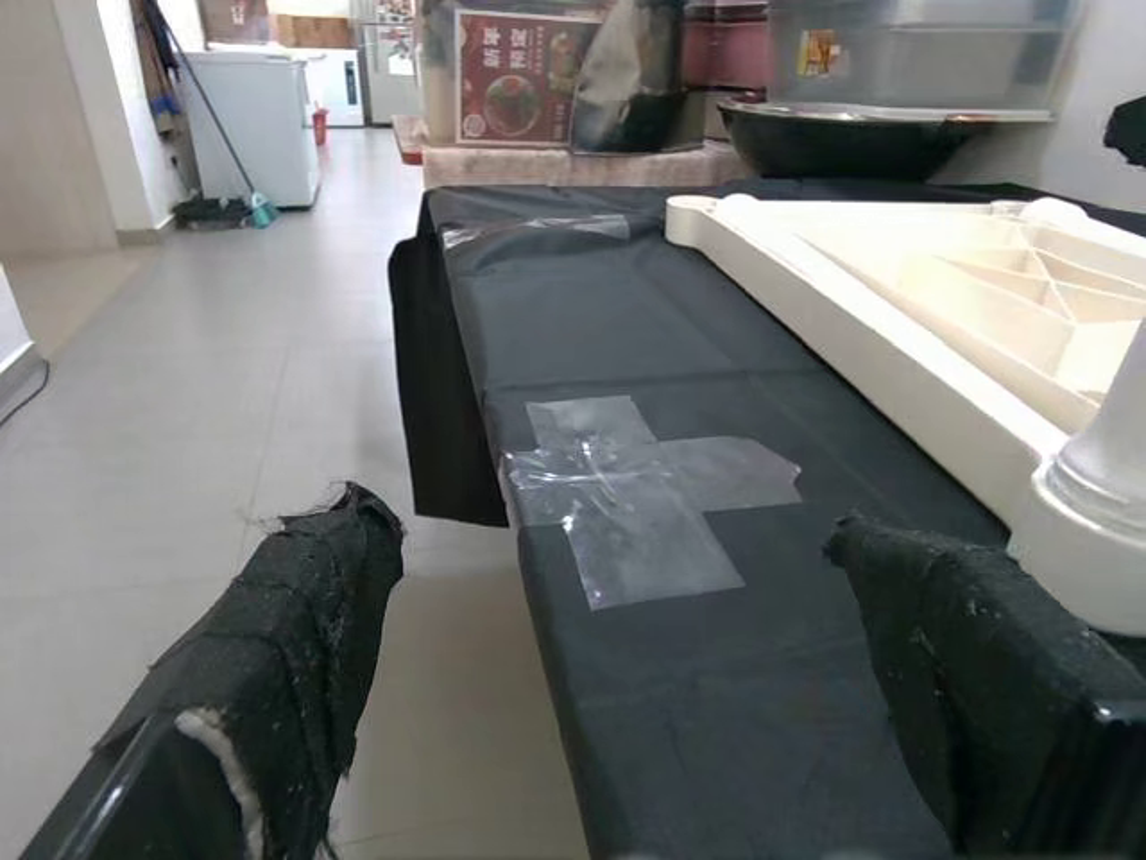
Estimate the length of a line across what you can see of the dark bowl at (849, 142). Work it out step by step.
Physical size ~ 29.5 cm
Opposite edges: (731, 137), (958, 148)
Apparent size = sqrt((958 - 731)**2 + (148 - 137)**2) = 227 px
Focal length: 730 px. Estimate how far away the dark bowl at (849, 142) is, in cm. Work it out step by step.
Depth = focal length * physical size / apparent size = 730 * 29.5 / 227 = 94.9 cm
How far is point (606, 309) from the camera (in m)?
0.495
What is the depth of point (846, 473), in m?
0.319
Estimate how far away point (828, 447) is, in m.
0.340
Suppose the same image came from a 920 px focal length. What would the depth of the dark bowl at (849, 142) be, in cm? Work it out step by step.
Depth = focal length * physical size / apparent size = 920 * 29.5 / 227 = 119.6 cm
